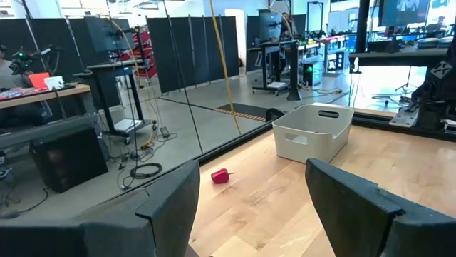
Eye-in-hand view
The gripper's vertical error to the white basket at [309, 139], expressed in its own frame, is 5 in down.
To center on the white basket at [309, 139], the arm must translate right.
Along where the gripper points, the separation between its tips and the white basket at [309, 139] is 14 in.
